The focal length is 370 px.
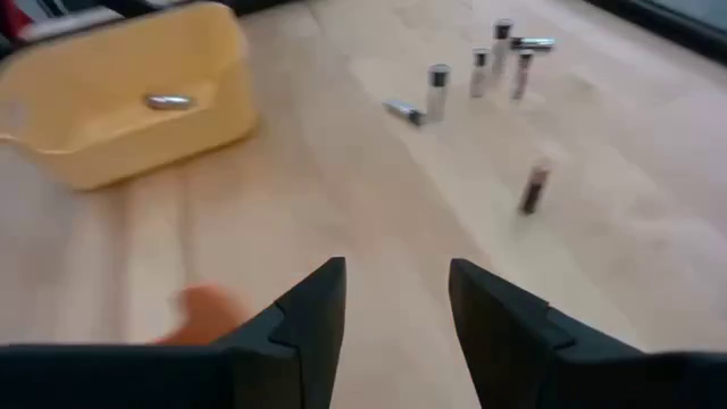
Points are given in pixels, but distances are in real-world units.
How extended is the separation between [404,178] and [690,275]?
18.9 cm

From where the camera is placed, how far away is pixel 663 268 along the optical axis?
0.722ft

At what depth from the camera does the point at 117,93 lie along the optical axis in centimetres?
38.2

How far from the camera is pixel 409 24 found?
0.457 metres

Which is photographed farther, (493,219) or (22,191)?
(22,191)

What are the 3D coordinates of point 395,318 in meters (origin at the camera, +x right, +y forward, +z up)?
(0.018, 0.220, -0.069)

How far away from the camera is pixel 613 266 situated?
0.224 metres

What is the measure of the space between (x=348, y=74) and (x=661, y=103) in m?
0.292

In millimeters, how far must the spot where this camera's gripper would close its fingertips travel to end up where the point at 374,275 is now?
134

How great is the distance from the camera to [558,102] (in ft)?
1.081

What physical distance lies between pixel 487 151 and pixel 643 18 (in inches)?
10.33

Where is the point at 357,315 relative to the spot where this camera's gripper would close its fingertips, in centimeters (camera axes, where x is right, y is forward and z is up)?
(-1.6, 11.5, -4.9)

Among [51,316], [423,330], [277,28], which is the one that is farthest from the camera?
[277,28]

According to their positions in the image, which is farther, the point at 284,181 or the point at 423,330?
the point at 284,181

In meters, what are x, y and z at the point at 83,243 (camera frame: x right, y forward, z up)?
(-0.222, 0.286, -0.031)

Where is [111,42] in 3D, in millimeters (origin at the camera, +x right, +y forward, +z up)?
(-246, 353, 157)

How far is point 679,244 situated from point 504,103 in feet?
0.570

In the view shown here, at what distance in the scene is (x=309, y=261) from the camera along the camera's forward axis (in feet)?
0.827

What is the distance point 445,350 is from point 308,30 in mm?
429

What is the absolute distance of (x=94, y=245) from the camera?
0.930 feet

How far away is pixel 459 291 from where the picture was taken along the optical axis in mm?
96

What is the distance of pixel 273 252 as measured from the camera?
0.855 ft

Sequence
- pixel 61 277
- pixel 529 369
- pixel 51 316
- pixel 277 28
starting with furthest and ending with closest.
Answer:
pixel 277 28
pixel 61 277
pixel 51 316
pixel 529 369

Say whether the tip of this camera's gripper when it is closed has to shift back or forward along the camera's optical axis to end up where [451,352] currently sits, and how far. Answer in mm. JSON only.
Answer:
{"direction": "forward", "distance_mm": 94}

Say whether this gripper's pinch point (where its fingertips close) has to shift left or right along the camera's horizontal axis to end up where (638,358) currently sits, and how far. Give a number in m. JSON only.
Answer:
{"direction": "right", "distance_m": 0.021}

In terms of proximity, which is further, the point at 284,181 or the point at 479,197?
the point at 284,181

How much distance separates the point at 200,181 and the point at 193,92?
0.143 meters
